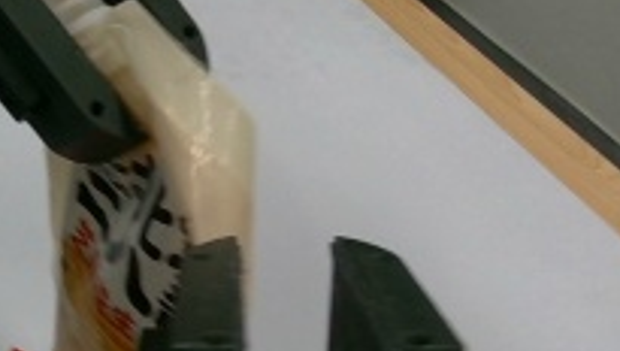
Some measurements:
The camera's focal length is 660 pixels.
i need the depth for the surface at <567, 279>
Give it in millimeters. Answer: ~405 millimeters.
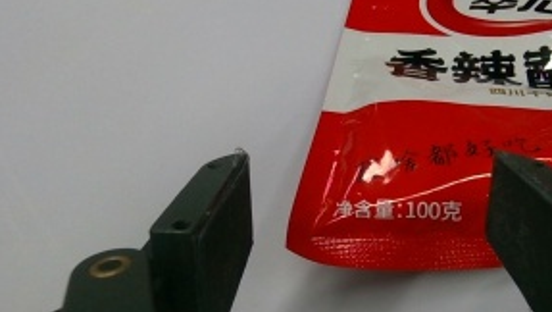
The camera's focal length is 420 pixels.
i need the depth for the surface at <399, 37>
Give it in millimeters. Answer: ~189 millimeters.
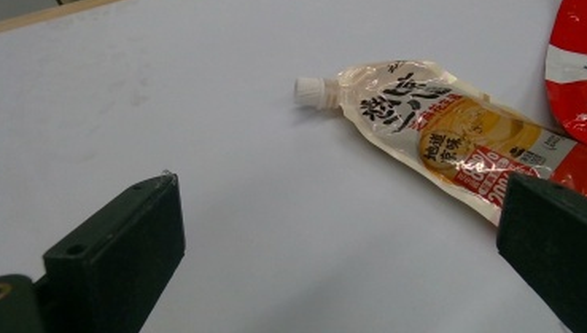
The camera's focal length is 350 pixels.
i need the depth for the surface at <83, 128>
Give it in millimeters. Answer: ~232 millimeters.
